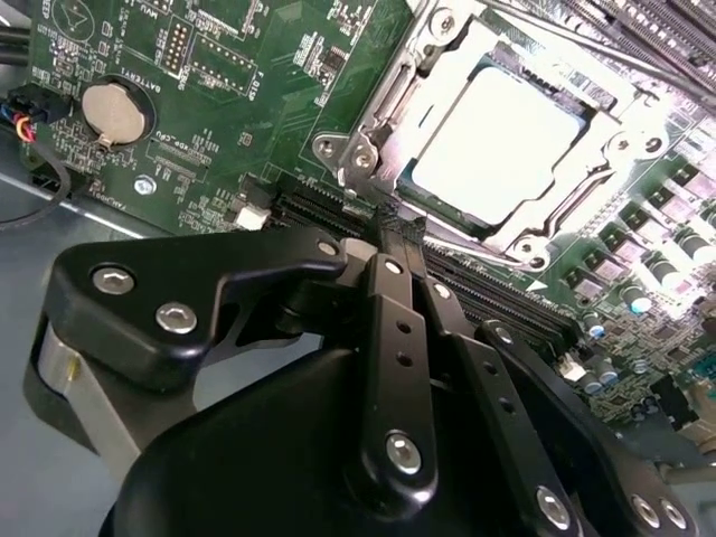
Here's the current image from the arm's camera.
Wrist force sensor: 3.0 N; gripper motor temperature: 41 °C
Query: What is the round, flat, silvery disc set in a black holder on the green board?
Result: It is a coin cell battery.
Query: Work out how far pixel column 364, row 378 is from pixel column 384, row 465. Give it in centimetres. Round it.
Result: 2
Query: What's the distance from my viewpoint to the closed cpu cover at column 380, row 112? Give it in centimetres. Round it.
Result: 14
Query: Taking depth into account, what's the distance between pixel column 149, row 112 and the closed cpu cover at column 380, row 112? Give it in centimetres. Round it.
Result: 8
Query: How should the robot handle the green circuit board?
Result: Hold it gently by its edges and avoid pressing on or scraping its small components.
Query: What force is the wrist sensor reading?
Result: 3.0 N
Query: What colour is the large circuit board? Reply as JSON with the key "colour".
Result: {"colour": "green"}
